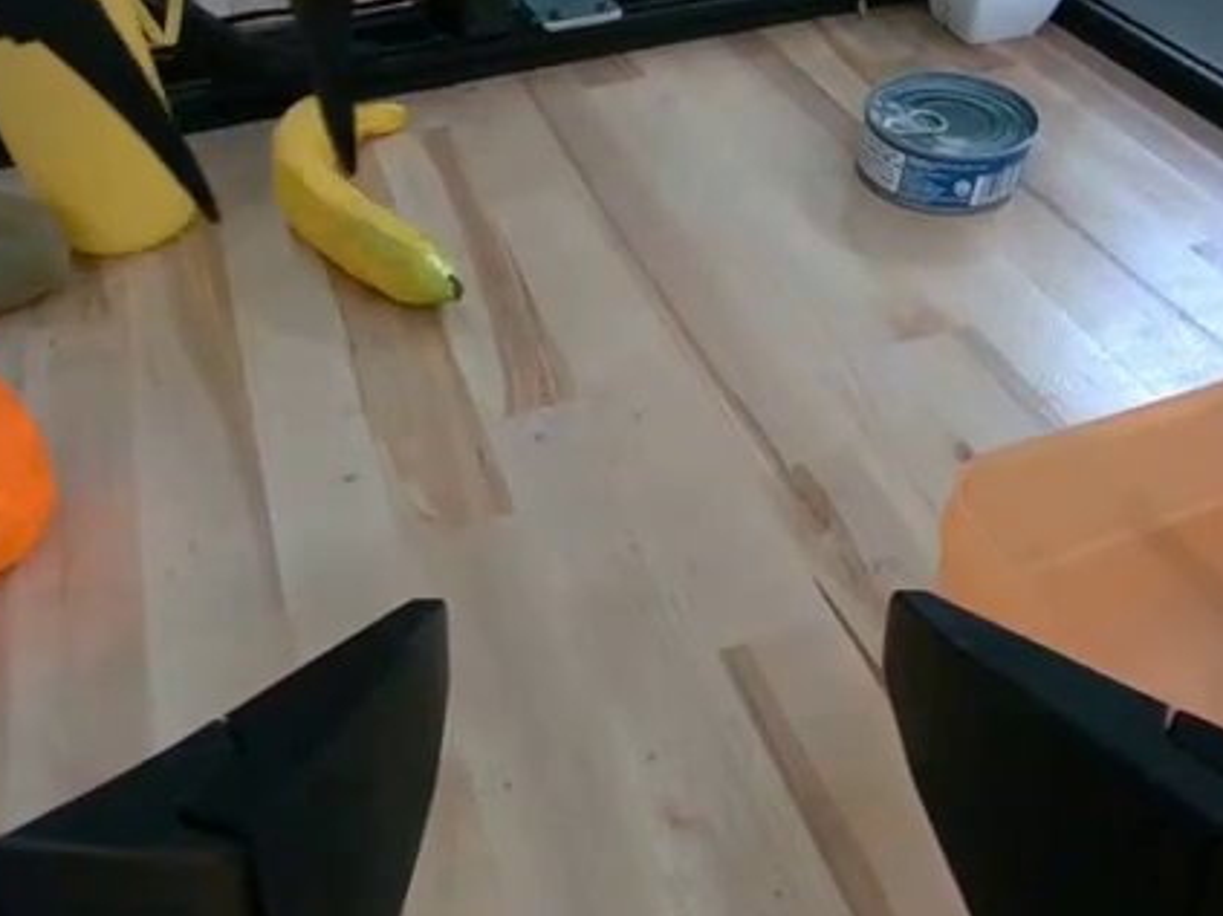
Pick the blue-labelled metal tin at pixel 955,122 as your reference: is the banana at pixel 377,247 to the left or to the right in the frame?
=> Left.
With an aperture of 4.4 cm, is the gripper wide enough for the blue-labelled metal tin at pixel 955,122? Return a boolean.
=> False
